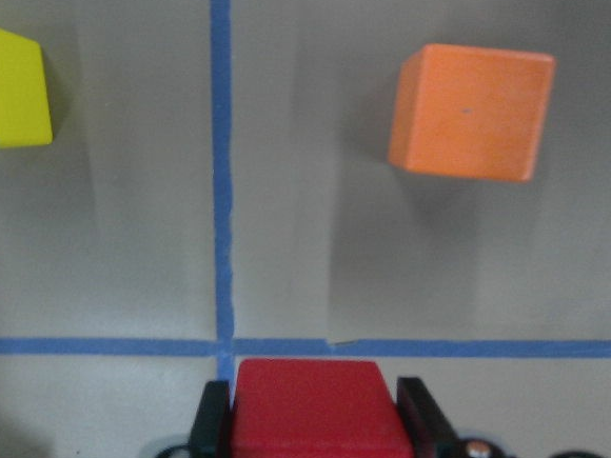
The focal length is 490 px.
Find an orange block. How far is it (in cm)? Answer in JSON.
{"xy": [471, 104], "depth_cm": 18.7}
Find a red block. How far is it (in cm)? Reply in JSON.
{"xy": [317, 420], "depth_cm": 13.7}
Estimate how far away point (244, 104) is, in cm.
24.0
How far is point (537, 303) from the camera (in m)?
0.250
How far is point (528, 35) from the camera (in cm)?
22.6
